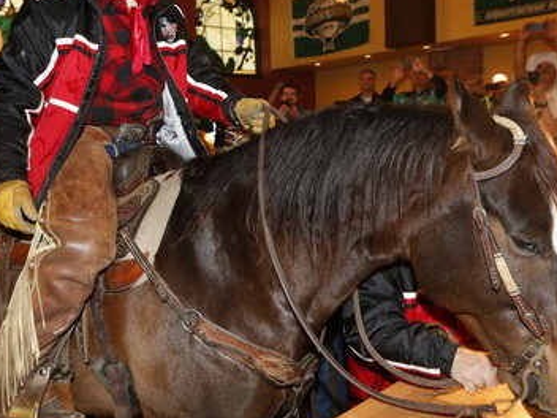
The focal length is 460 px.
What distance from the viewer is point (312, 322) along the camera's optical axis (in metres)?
1.46

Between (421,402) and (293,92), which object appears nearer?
(421,402)

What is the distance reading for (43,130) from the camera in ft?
5.51

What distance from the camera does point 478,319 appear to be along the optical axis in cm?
131

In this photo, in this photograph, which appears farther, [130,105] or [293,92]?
[293,92]

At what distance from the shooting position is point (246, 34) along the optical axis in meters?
12.3

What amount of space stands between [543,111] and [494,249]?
13.2 feet

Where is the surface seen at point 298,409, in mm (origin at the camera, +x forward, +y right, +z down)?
(1764, 65, 747)

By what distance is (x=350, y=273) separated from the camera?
1.38 m

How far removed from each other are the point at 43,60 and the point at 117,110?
34 cm

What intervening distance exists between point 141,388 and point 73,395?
1.17 ft

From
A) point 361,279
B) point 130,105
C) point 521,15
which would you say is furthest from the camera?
point 521,15

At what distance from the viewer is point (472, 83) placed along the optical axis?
9904mm

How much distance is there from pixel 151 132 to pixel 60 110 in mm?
355

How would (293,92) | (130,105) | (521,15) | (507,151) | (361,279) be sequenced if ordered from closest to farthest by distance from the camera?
(507,151) < (361,279) < (130,105) < (293,92) < (521,15)

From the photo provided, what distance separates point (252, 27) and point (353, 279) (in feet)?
40.3

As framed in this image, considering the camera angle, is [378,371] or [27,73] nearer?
[27,73]

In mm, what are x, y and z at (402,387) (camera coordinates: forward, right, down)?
(1681, 421, 617)

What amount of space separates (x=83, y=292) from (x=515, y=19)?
939 centimetres

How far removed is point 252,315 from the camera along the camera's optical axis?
1.44 meters

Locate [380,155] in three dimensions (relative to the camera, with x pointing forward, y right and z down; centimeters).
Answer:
(129, 27, -15)

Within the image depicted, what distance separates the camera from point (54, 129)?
1.66 metres

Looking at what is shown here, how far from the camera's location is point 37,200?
1.62 metres
